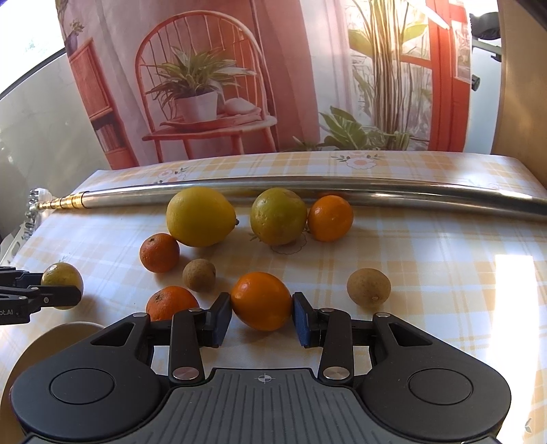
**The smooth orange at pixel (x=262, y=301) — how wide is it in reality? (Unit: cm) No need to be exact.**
around 4 cm

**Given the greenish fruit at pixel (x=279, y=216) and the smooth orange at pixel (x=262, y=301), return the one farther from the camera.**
the greenish fruit

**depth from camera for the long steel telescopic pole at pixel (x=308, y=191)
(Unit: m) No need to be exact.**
around 0.24 m

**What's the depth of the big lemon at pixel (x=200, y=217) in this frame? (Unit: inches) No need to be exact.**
around 8 in

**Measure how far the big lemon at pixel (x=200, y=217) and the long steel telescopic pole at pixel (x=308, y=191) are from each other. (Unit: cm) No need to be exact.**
around 10 cm

